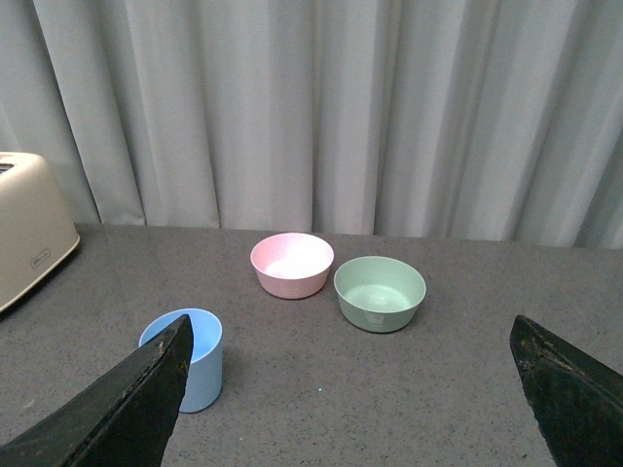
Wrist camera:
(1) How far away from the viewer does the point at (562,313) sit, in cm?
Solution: 52.8 centimetres
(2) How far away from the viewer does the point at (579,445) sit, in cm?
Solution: 7.6 centimetres
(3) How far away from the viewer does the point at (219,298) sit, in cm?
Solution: 54.9 centimetres
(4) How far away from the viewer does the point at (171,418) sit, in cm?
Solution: 8.8 centimetres
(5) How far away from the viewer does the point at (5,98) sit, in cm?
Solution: 58.5 centimetres
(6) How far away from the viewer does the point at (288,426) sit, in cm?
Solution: 38.0 centimetres
